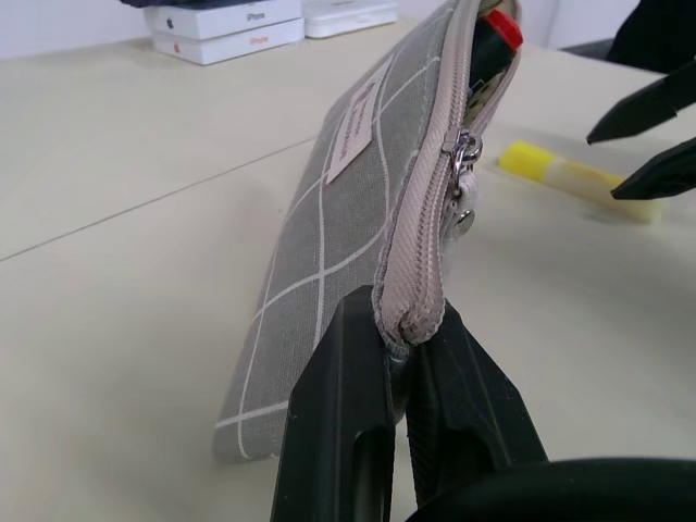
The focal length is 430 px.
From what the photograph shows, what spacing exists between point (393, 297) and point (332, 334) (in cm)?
1.2

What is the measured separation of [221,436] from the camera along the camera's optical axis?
14.4 centimetres

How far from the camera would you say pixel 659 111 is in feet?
0.874

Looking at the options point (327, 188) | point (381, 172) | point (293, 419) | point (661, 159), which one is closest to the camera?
point (293, 419)

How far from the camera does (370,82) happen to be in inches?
6.88

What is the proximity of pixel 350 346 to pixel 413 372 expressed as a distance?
13 mm

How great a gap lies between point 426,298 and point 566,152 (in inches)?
12.59

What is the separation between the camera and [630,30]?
0.807 metres

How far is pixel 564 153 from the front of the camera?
0.333m

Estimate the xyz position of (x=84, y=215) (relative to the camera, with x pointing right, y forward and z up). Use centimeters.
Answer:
(-16.0, 25.9, 2.9)

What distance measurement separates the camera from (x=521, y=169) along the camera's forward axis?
12.29 inches

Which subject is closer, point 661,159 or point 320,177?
point 320,177

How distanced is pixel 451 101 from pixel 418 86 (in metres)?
0.029

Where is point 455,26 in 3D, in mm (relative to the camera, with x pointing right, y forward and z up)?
(31, 122, 68)

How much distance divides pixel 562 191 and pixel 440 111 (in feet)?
0.761

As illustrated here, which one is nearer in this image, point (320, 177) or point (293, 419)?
point (293, 419)

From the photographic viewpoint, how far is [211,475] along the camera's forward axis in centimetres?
13.6

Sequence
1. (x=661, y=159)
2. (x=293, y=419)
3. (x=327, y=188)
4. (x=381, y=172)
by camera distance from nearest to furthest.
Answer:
(x=293, y=419)
(x=381, y=172)
(x=327, y=188)
(x=661, y=159)

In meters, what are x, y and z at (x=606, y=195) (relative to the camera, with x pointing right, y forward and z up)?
(0.170, 0.281, 0.045)

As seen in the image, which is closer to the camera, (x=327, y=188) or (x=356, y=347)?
(x=356, y=347)

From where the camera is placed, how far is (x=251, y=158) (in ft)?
1.050

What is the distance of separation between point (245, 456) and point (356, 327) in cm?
9.1

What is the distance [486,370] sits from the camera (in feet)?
0.214
